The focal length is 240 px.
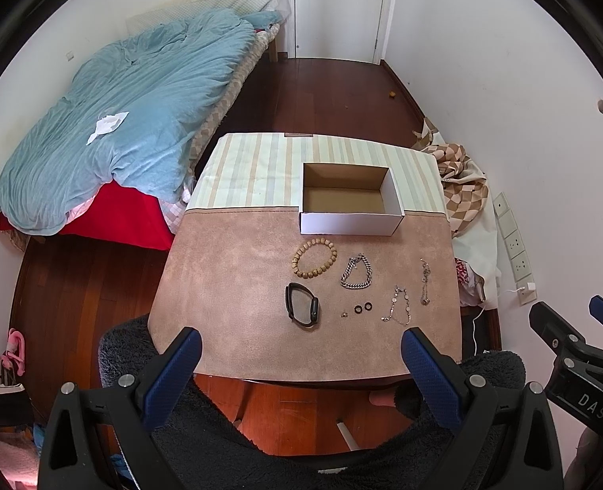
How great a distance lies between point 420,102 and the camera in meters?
1.33

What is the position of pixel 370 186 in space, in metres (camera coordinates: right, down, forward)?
(0.145, -0.125, 0.492)

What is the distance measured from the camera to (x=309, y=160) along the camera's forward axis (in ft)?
1.78

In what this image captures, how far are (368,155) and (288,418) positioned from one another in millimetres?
804

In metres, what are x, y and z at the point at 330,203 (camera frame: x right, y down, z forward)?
(0.057, -0.082, 0.480)

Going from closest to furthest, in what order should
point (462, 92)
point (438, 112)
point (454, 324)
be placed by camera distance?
point (454, 324)
point (462, 92)
point (438, 112)

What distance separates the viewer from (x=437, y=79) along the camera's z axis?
1036 mm

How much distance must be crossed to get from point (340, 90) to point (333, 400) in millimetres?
1903

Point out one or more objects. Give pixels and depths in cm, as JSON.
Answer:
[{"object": "pink-brown suede mat", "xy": [235, 290], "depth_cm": 39.7}]

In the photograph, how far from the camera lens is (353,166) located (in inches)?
17.50

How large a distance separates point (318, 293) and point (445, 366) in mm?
328

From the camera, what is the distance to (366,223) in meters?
0.41

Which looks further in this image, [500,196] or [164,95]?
[500,196]

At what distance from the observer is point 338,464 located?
0.27 meters

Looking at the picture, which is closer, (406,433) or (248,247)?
(406,433)

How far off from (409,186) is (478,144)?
2.336 feet

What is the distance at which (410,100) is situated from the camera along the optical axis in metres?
1.45

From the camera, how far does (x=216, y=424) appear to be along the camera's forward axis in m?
0.27
